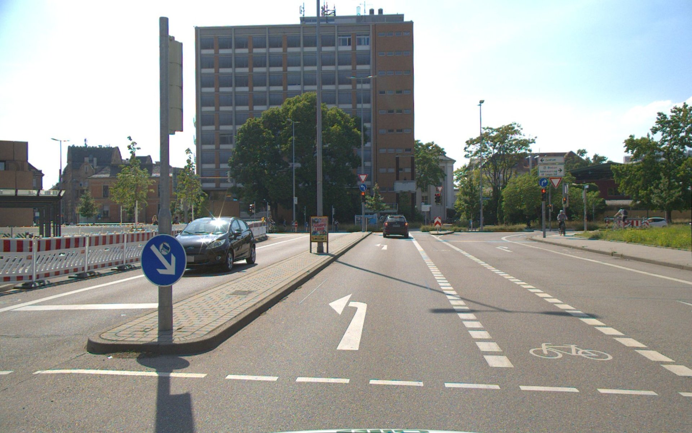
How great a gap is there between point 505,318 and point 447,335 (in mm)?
1748

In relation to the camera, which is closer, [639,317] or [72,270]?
[639,317]

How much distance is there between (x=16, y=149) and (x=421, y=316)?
4813cm

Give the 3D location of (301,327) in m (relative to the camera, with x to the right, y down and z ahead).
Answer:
(-0.68, 1.49, 7.94)

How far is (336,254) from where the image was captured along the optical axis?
20.1 m

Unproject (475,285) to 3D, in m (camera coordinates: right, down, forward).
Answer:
(2.75, 1.52, 12.89)

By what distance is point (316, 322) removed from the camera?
8321 mm

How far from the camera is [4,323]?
863 cm

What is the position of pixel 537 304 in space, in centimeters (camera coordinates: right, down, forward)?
(325, 152, 1020)

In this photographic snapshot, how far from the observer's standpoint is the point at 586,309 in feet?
32.0

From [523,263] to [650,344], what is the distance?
1231cm

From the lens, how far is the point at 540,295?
1130cm

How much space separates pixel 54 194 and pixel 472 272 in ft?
63.8

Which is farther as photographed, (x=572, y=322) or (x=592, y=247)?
(x=592, y=247)

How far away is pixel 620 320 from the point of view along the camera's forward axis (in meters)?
8.62

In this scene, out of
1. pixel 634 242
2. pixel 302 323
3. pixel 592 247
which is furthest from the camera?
pixel 634 242

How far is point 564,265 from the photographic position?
18.5 m

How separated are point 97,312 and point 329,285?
489 centimetres

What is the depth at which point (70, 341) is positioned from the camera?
7.19m

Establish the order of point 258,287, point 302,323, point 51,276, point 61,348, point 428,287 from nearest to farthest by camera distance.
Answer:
point 61,348, point 302,323, point 258,287, point 428,287, point 51,276

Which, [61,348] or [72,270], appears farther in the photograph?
[72,270]

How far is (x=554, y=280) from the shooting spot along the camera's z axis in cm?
1395

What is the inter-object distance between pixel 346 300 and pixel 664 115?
81.3 meters
